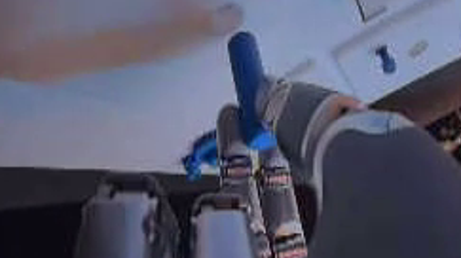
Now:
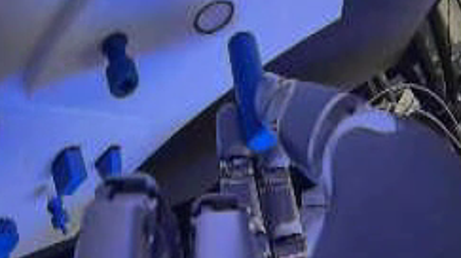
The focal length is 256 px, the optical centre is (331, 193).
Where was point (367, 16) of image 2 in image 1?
out of view
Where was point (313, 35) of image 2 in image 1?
[448, 64]
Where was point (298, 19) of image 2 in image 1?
[445, 54]
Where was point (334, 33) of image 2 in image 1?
[458, 64]
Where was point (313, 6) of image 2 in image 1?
[454, 47]
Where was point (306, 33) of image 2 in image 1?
[445, 62]
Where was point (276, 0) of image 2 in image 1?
[440, 43]
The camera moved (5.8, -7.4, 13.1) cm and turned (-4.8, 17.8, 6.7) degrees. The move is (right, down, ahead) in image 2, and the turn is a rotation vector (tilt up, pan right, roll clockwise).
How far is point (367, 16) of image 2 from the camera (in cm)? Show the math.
Same point in image 1: out of view, so can't triangulate
Estimated depth ≈ 24.2 cm
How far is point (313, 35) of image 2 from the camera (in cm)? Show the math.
Same point in image 1: (448, 64)
Lens distortion: too large to triangulate
Estimated depth ≈ 21.8 cm
